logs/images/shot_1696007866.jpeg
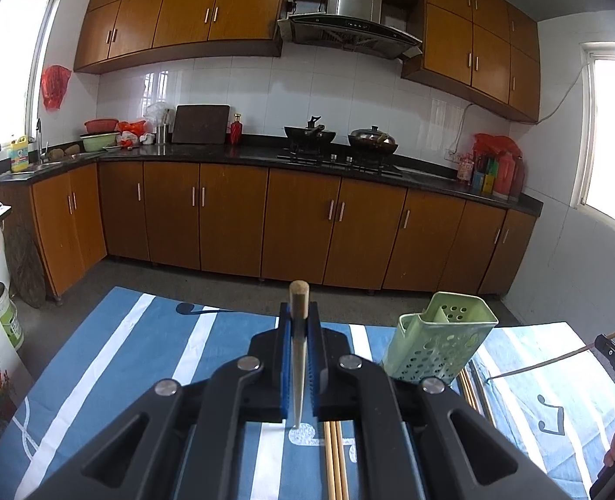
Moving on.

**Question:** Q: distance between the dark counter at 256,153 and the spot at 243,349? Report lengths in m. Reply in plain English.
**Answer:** The direct distance between the dark counter at 256,153 and the spot at 243,349 works out to 1.25m.

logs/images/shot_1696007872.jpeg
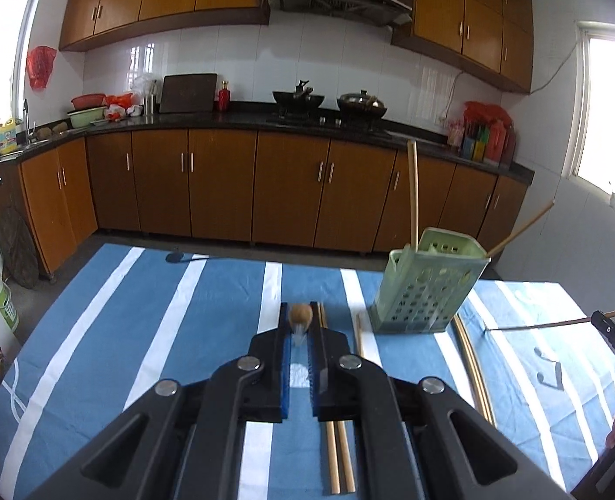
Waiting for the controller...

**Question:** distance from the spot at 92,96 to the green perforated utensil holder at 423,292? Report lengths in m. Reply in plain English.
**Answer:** The spot at 92,96 and the green perforated utensil holder at 423,292 are 2.18m apart.

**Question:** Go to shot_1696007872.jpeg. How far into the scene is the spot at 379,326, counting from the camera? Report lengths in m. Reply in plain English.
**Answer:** The spot at 379,326 sits 0.35m from the camera.

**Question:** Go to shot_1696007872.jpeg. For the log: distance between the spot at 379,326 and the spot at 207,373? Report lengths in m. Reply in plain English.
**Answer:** Going straight from the spot at 379,326 to the spot at 207,373 covers 0.23m.

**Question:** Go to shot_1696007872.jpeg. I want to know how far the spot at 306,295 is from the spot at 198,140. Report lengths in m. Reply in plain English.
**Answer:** The actual distance between the spot at 306,295 and the spot at 198,140 is close to 1.17m.

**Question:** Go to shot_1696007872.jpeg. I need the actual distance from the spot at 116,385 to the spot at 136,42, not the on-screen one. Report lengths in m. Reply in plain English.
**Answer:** Going straight from the spot at 116,385 to the spot at 136,42 covers 2.26m.

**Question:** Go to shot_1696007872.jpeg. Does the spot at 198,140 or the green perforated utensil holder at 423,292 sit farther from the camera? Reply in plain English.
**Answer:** Of the spot at 198,140 and the green perforated utensil holder at 423,292, the one farther from the camera is the spot at 198,140.

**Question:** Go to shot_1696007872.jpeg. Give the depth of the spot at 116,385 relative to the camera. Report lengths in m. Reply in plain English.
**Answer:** Relative to the camera, the spot at 116,385 sits at a depth of 0.21m.

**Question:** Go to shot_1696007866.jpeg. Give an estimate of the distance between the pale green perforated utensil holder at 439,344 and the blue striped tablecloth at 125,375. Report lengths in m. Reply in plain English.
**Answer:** Between the pale green perforated utensil holder at 439,344 and the blue striped tablecloth at 125,375, the distance is 0.41m.

